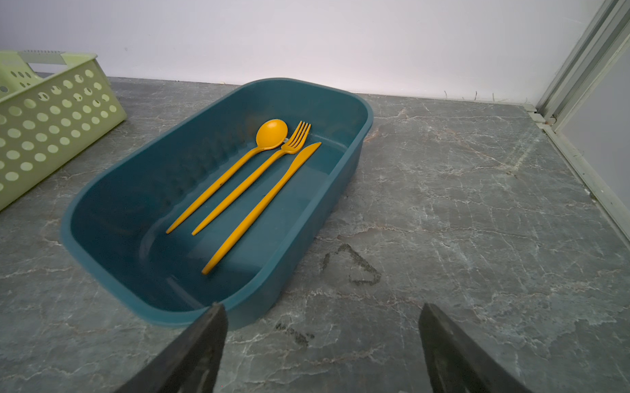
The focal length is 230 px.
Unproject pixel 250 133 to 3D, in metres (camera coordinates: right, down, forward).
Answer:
(-0.080, -0.074, 0.287)

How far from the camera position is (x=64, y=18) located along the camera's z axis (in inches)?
17.79

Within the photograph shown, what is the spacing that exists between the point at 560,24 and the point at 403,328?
444 millimetres

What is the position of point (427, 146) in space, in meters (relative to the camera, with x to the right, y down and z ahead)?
(0.146, -0.061, 0.290)

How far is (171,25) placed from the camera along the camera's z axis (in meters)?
0.416

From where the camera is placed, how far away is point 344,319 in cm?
16.8

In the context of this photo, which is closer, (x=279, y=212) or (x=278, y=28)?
(x=279, y=212)

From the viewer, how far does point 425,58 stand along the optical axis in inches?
14.28

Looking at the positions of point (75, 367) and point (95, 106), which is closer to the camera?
point (75, 367)

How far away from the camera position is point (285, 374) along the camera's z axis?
0.500 feet

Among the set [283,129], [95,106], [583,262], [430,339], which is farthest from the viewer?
[95,106]

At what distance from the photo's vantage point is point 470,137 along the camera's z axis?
0.299m

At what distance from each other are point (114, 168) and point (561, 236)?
393 mm

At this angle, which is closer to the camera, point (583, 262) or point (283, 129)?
point (583, 262)

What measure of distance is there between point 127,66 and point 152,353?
0.564 m

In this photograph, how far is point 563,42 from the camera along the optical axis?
0.314 meters

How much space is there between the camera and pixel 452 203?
0.752 ft

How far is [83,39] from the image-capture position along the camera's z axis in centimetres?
47.0

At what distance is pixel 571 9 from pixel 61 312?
63.9 centimetres

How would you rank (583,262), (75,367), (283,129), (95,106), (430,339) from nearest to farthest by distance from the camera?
(430,339), (75,367), (583,262), (283,129), (95,106)

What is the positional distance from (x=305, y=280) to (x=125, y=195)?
167mm

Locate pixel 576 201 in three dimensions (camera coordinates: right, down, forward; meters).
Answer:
(0.271, 0.005, 0.229)

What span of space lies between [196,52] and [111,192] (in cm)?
36.4
